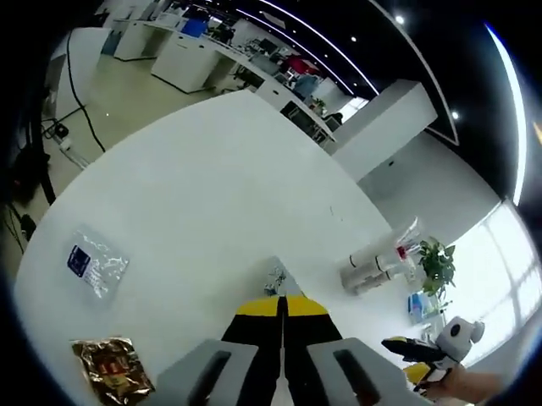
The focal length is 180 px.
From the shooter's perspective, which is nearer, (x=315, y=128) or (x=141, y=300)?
(x=141, y=300)

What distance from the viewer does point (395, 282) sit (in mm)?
589

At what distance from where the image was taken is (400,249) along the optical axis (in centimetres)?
27.6

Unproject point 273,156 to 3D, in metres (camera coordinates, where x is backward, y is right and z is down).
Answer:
(-0.398, -0.014, -0.132)

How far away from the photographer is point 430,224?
1.899 m

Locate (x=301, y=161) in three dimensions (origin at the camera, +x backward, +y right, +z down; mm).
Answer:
(-519, 66, -159)

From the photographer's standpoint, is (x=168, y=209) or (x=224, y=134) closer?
(x=168, y=209)

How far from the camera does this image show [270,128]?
0.513 m

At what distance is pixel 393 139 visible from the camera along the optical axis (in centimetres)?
209.6

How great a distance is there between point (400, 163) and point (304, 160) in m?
3.233

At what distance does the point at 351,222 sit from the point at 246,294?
439 millimetres

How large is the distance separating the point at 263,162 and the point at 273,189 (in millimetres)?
72

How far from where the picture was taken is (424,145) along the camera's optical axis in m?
2.394

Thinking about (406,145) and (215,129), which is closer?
(215,129)

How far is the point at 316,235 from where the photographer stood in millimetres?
334

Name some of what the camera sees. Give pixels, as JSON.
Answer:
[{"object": "brown foil sachet", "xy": [111, 379]}, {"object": "blue label", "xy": [78, 260]}]

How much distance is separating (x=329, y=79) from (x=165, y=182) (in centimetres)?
621.2

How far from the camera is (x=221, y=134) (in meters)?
0.298
